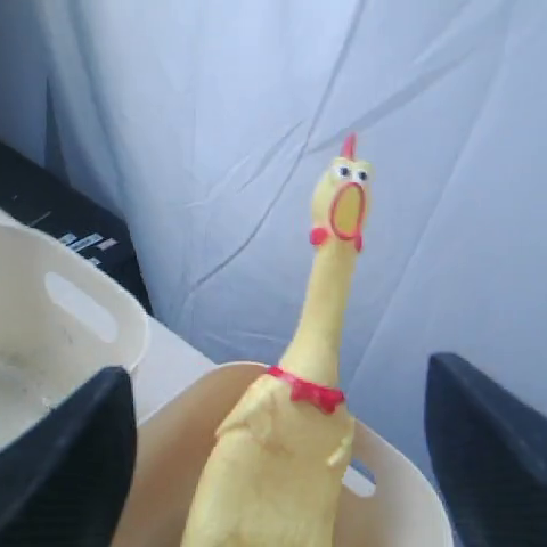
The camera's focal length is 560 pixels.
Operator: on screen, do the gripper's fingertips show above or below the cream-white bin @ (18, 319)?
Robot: below
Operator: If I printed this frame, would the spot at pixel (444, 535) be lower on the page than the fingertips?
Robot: yes
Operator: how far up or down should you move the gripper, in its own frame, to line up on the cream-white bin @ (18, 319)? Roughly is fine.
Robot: 0.12 m down
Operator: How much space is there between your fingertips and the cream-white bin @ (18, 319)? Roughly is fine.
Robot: 0.36 m
